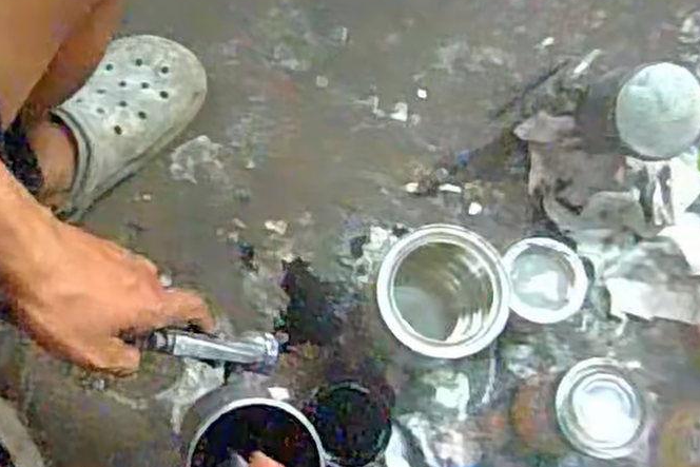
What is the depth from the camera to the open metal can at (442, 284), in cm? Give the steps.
Edges: (442, 224), (442, 361)
True size parallel to the image plane ≈ 11.9 cm
Size in pixels = 361 - 224 = 137 px
Focal length ≈ 840 px
Distance = focal length × true size / size in pixels = 840 × 11.9 / 137 = 73.0 cm
